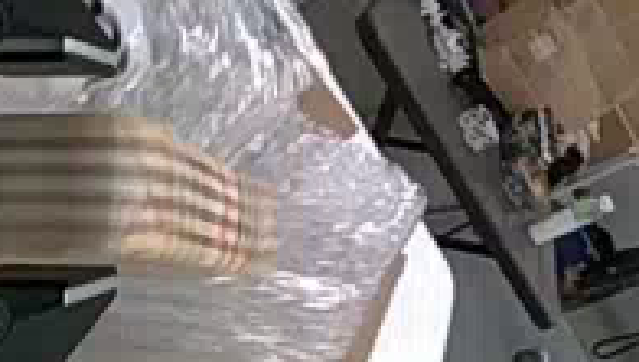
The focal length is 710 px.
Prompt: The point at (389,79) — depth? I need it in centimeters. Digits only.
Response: 127

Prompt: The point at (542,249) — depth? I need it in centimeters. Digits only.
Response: 160

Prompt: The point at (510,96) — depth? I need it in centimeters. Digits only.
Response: 176

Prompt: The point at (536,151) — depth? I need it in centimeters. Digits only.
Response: 158

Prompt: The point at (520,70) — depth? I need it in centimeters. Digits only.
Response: 173

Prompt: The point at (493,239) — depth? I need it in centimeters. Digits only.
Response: 137

